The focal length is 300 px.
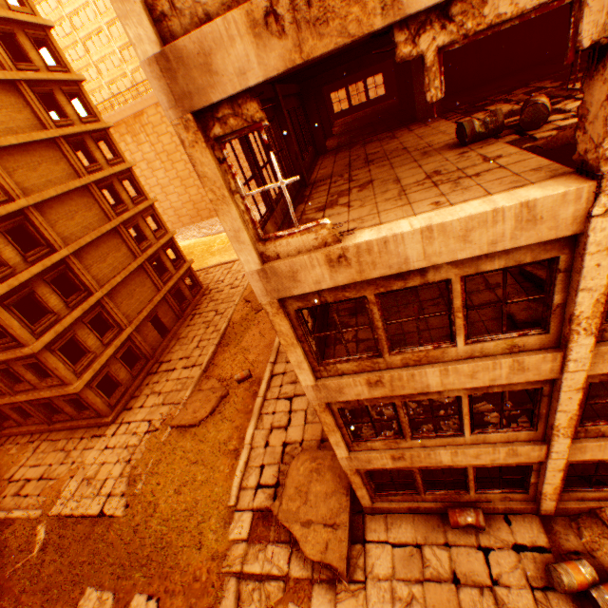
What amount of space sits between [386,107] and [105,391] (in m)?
27.5

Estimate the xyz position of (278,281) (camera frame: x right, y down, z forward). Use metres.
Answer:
(-0.44, -0.39, 5.26)

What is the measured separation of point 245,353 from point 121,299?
9.94m

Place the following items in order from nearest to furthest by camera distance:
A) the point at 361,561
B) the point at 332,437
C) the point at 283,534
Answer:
1. the point at 332,437
2. the point at 361,561
3. the point at 283,534

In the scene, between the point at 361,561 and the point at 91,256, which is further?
the point at 91,256

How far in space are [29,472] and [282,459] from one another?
16567 mm

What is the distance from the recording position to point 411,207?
525 centimetres

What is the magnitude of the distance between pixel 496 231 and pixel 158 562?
50.0ft

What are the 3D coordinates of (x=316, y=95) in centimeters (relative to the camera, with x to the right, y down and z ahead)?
(68, -1098, 1600)

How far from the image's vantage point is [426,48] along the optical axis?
3387 mm

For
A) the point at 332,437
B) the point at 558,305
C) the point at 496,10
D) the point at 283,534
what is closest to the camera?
the point at 496,10

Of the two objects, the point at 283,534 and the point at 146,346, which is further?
the point at 146,346

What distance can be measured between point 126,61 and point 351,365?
6600 centimetres

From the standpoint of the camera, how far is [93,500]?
1470cm

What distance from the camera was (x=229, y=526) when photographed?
11.2m

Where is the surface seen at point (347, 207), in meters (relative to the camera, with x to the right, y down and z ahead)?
(0.91, -2.03, 6.39)

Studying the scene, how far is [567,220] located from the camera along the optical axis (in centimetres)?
411

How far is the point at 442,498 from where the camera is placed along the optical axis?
9.23 m

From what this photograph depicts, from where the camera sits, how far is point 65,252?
1808 centimetres

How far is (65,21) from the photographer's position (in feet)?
155

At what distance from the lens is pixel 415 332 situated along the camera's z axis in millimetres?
7027

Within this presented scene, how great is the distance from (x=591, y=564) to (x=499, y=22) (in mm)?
11765

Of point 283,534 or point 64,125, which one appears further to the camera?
point 64,125
